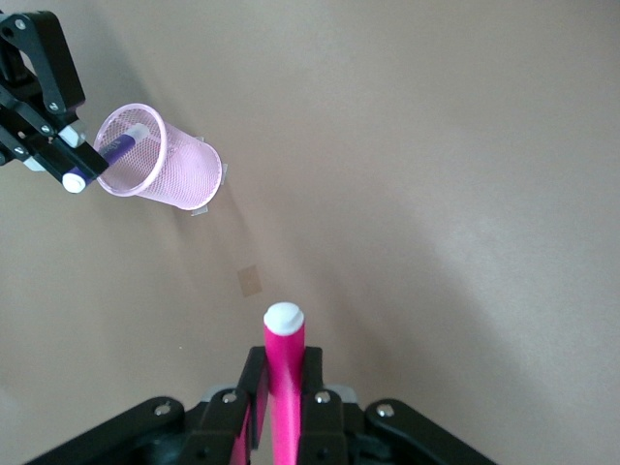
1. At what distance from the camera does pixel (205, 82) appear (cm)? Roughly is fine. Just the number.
45
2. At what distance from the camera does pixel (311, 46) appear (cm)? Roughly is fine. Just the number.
40
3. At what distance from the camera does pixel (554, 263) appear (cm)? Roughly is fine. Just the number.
31
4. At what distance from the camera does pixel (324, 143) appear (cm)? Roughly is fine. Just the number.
39
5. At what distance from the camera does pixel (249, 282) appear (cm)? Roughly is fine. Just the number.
40
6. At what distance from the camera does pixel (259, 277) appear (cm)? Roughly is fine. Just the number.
40
